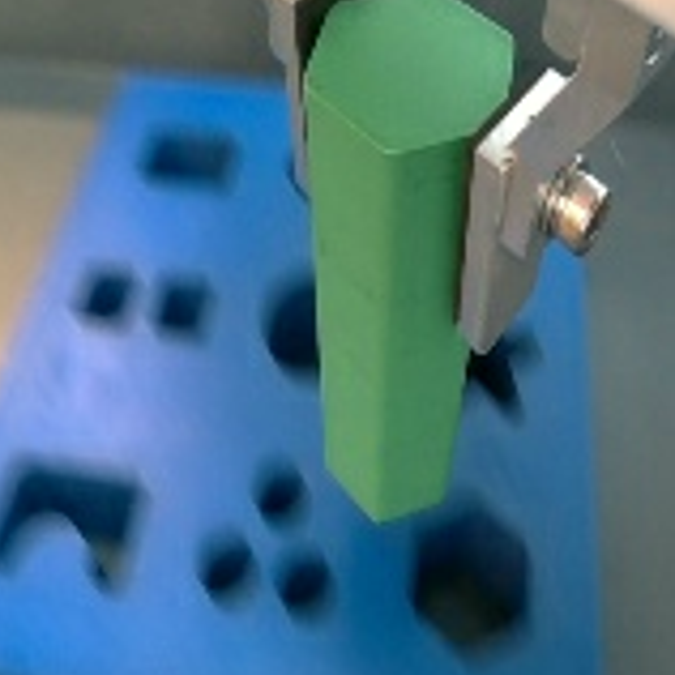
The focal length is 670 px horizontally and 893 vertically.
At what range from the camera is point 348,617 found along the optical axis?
217 millimetres

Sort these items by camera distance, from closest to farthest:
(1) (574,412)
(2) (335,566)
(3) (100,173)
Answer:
(2) (335,566)
(1) (574,412)
(3) (100,173)

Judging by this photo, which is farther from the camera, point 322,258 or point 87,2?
point 87,2

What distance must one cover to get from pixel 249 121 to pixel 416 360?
0.213m

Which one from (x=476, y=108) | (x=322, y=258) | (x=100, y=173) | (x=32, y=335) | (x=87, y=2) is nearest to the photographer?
(x=476, y=108)

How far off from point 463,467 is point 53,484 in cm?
15.5

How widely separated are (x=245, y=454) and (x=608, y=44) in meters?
0.177

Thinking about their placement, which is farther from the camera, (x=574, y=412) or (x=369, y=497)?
(x=574, y=412)

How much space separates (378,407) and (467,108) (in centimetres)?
5.8

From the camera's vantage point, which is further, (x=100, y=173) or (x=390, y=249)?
(x=100, y=173)

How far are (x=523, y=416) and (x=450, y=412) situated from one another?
9.6 cm

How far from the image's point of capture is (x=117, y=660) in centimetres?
21.4

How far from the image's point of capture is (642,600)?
0.264m

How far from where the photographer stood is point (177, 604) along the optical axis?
0.221m

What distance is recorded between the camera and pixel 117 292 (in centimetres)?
29.9

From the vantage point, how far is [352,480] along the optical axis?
0.594 ft

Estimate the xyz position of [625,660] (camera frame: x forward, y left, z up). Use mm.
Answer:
(253, -114, -96)

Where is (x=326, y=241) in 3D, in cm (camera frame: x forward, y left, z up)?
(13.9, 0.2, 1.5)

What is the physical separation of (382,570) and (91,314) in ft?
0.508

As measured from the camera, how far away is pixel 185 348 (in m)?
0.271

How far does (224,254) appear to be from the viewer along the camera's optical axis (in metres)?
0.294

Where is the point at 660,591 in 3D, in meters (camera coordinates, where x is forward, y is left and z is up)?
(0.265, -0.133, -0.079)

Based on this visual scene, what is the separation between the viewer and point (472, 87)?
0.392 feet
